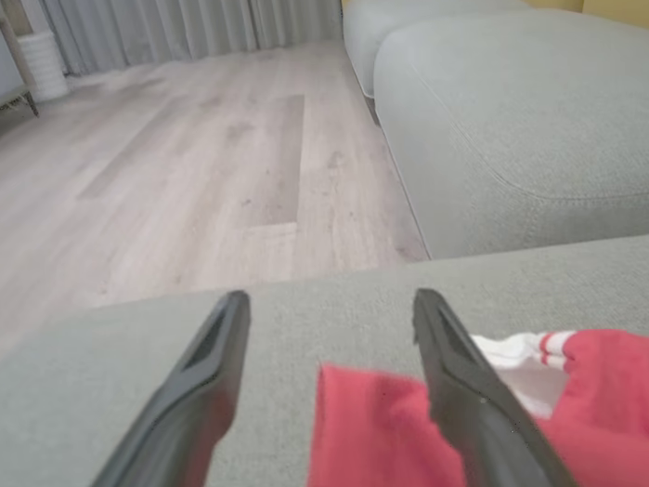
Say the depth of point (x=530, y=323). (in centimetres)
25.2 centimetres
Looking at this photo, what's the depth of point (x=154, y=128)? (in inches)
78.2 inches
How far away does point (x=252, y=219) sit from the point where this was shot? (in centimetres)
118.7 centimetres
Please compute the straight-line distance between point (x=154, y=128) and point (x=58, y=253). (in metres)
0.977 metres
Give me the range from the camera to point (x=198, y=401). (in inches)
3.0 inches
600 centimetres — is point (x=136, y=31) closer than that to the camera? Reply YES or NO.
YES
